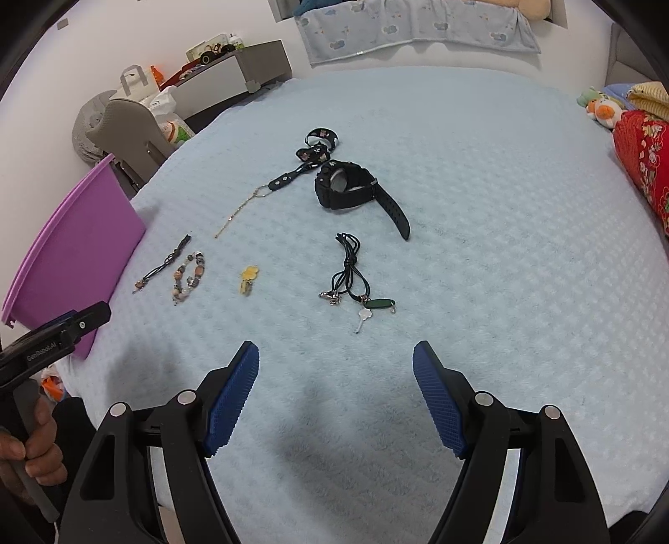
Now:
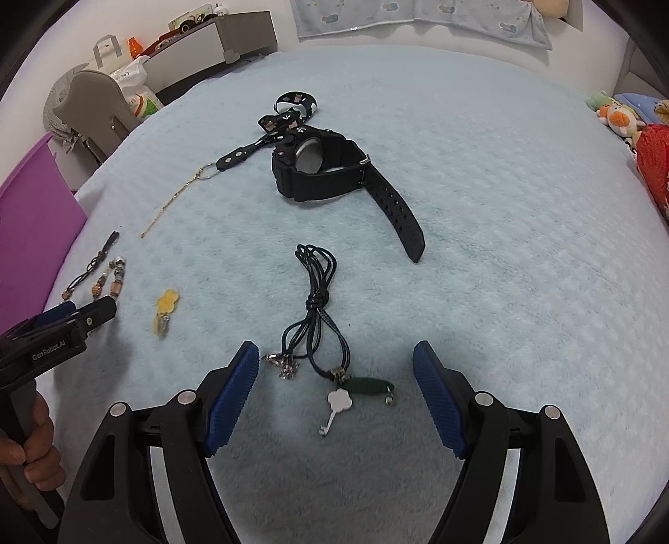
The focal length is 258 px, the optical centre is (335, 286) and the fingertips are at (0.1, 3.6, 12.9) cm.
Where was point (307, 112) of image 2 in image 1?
[332, 145]
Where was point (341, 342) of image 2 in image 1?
[364, 283]
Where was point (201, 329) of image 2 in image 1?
[277, 286]
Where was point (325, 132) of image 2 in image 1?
[348, 164]
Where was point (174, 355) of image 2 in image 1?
[260, 302]
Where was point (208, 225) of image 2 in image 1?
[272, 226]
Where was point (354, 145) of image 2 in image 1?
[366, 171]
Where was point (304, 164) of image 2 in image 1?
[335, 185]
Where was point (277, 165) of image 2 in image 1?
[319, 187]
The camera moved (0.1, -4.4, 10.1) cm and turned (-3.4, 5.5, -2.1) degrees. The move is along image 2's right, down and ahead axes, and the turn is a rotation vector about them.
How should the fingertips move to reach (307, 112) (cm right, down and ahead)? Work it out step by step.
Match in image 1: (332, 145)
Lens distortion: too large to triangulate
Depth ≈ 24.9 cm
Right of the camera ≈ -3.2 cm
Down from the camera ≈ -20.3 cm
Offset = (right, down, depth) − fingertips = (-3.2, -20.3, 24.9) − (0.1, 3.6, 12.9) = (-3.3, -23.9, 12.0) cm
Between the fingers? no
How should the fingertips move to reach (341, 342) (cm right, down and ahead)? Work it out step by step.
Match in image 1: (364, 283)
Lens distortion: small
With the camera's turn undone = (364, 283) rotated by (3.4, -5.5, 2.1) degrees = (340, 268)
Disparity in y = 268 − 342 = -74 px
Pixels from centre = 268 − 286 = -18 px
Depth = (focal length × move down − pixels from centre × move ahead) ÷ disparity = (258 × (-4.4) − (-18) × 10.1) ÷ (-74) = (-1135.2 − (-181.8)) ÷ (-74) = -953.4 ÷ (-74) = 12.9 cm
Right of the camera = (x − centre x) × depth ÷ focal length = (341 − 335) × 12.9 ÷ 258 = 0.3 cm
Down from the camera = (y − centre y) × depth ÷ focal length = (342 − 286) × 12.9 ÷ 258 = 2.8 cm
Offset = (right, down, depth) − fingertips = (0.3, 2.8, 12.9) − (0.1, 3.6, 12.9) = (0.2, -0.8, 0.0) cm
Between the fingers? yes
